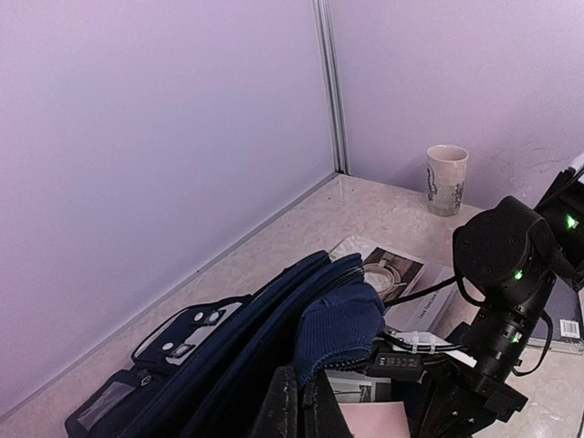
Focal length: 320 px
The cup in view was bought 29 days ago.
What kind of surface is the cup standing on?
A pale, light-coloured tabletop
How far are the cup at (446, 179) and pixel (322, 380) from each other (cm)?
62.6cm
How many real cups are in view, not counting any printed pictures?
There is one real cup in view.
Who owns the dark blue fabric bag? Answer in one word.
Unknown
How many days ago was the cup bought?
The cup was bought 29 days ago.
